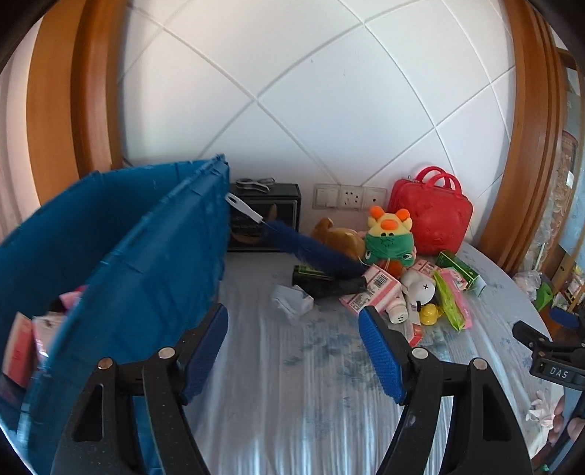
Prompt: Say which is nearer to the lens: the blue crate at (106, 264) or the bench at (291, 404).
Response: the blue crate

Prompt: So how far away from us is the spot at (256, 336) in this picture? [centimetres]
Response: 42.3 cm

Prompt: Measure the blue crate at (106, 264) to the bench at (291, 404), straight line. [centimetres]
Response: 34.4 cm

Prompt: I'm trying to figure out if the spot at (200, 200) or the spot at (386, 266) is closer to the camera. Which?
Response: the spot at (200, 200)

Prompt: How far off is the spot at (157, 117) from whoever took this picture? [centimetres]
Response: 51.4 cm

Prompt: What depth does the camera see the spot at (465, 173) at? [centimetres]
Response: 70.3 cm

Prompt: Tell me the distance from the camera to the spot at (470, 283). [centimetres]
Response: 52.6 cm

